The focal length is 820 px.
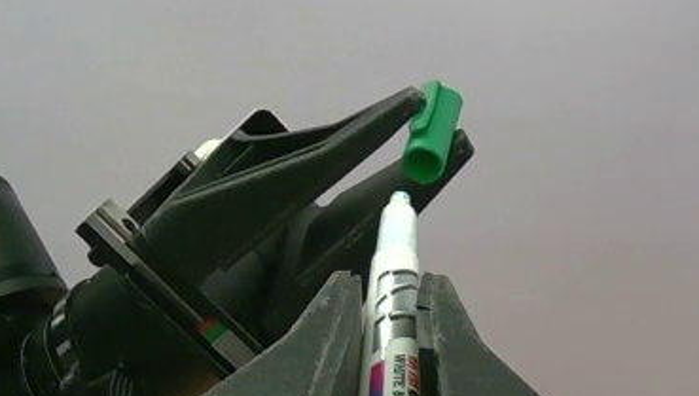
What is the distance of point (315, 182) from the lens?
214 millimetres

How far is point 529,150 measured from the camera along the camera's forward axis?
77.0cm

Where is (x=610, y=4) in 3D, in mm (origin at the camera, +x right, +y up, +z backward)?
(255, 188, -769)

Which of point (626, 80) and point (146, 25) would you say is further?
point (626, 80)

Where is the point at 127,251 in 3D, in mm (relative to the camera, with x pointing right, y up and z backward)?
(-60, -15, -231)

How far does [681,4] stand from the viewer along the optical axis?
2.575 feet

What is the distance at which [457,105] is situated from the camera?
8.47 inches

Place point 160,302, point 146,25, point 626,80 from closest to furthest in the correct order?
point 160,302 → point 146,25 → point 626,80

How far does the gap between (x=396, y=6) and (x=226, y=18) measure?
0.488ft

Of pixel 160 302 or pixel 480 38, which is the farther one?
pixel 480 38

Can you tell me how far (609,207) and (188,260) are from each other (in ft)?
2.12

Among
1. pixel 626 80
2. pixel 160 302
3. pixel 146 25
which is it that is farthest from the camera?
pixel 626 80

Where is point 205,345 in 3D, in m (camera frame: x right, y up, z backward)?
(-0.040, -0.042, -0.236)

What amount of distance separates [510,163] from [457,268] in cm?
11.1

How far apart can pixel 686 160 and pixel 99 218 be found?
0.72m

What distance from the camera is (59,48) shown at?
0.70 m

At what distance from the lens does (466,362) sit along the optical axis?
0.10m

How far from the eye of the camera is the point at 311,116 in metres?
0.72

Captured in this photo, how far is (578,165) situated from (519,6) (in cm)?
16.5

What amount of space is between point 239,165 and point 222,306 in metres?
0.05

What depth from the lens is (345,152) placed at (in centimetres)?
21.1

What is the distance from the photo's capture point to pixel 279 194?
217 mm
